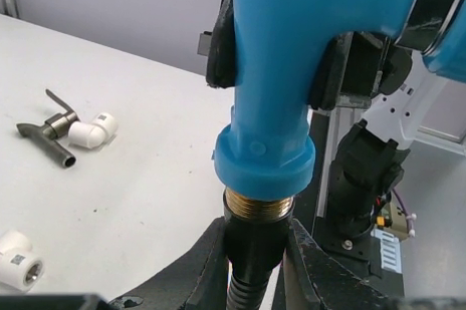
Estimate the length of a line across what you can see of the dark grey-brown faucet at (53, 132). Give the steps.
Physical size ~ 7.6 cm
Edges: (42, 148), (73, 109)
Size in pixels = sqrt((73 - 42)**2 + (148 - 109)**2) = 50 px
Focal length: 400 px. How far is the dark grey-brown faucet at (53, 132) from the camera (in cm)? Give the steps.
Distance from the camera = focal length * physical size / size in pixels = 400 * 7.6 / 50 = 60.8 cm
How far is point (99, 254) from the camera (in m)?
0.47
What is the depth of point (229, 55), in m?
0.08
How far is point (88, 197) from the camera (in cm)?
52.2
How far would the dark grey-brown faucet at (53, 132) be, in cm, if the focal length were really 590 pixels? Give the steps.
Distance from the camera = focal length * physical size / size in pixels = 590 * 7.6 / 50 = 89.7 cm
